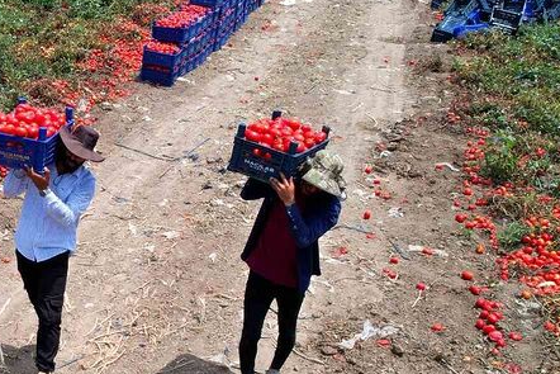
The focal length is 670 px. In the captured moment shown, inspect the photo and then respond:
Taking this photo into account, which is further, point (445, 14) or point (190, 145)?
point (445, 14)

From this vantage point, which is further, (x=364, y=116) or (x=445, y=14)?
(x=445, y=14)

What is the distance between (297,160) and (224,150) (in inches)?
229

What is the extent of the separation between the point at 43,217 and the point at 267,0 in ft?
51.4

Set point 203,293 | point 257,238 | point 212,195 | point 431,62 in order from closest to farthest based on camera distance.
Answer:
point 257,238, point 203,293, point 212,195, point 431,62

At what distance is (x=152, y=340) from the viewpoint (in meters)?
6.64

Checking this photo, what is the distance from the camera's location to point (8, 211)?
8390 millimetres

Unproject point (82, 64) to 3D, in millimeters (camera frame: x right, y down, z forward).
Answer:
(-3865, -2413, 12905)

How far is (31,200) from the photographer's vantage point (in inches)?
210

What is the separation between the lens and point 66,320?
6.75m

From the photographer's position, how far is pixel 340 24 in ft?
59.3

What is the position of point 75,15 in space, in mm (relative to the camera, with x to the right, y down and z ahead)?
(-4723, -3946, 15228)

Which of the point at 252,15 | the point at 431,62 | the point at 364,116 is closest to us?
the point at 364,116

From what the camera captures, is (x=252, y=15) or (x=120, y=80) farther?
(x=252, y=15)

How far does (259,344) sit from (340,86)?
805 cm

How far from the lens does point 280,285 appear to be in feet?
18.0

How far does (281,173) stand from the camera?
17.0 feet

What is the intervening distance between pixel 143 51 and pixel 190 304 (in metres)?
7.02

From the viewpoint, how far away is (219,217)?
29.5ft

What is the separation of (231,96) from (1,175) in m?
5.10

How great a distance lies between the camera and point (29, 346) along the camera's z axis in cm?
633

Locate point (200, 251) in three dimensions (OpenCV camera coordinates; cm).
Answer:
(-99, 80, 820)

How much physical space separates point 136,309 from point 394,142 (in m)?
6.05
